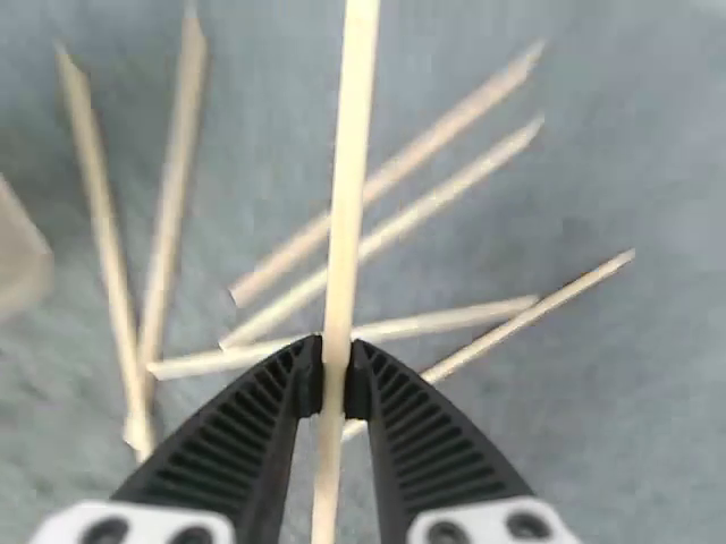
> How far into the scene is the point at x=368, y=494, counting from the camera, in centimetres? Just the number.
27
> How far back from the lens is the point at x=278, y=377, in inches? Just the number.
5
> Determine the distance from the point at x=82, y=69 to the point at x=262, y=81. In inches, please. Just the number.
3
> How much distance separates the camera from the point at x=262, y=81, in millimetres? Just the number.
263
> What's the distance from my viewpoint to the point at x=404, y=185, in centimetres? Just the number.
27
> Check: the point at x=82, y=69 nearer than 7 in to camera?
No
